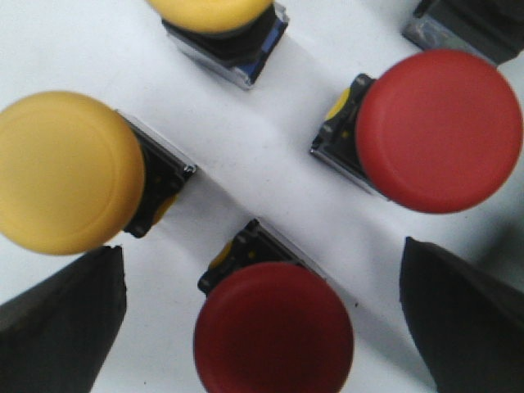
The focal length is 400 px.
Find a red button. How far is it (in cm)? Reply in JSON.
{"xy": [439, 123], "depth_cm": 9.3}
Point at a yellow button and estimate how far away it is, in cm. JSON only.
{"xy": [71, 161], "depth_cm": 9.0}
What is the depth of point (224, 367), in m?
0.09
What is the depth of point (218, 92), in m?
0.17
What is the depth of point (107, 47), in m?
0.16
